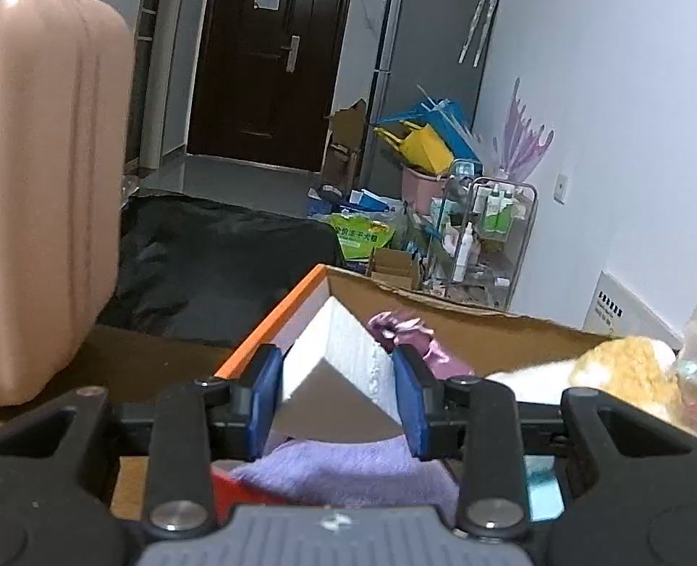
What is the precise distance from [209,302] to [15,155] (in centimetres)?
85.9

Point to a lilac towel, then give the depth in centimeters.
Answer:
(341, 473), 19.1 centimeters

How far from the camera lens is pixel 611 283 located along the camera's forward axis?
4.155ft

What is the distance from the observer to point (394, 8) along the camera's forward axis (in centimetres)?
251.1

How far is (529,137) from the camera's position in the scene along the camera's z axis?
6.440 ft

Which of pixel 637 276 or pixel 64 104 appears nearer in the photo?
pixel 64 104

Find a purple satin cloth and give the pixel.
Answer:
(406,332)

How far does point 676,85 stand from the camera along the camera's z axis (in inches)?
40.98

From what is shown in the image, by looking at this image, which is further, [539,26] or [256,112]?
[256,112]

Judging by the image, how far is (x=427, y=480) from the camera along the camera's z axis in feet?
0.643

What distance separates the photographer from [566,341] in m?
0.371

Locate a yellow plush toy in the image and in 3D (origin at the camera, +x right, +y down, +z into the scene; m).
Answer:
[627,371], at (0.126, 0.043, 0.221)

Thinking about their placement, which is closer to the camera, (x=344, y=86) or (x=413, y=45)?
(x=413, y=45)

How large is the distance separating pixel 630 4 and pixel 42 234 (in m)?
1.569

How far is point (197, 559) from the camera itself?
0.175 feet

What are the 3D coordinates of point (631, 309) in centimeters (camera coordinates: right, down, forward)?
(66.8, 7.6, 116.0)

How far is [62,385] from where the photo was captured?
0.308 m

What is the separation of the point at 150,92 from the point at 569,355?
376.2 cm

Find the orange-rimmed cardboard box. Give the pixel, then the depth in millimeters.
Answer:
[268,328], 291 millimeters

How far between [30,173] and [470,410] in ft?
0.716

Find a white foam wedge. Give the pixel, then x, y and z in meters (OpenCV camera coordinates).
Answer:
[334,363], at (-0.003, 0.019, 0.124)

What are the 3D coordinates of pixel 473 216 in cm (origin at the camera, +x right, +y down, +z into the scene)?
(43.4, -22.5, 183.5)
